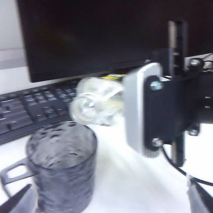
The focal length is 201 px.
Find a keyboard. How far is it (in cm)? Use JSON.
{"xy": [25, 111], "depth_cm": 37.5}
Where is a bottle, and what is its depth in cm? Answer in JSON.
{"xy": [96, 107], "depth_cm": 20.3}
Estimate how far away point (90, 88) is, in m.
0.216
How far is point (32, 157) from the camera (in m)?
0.223
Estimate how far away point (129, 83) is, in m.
0.159
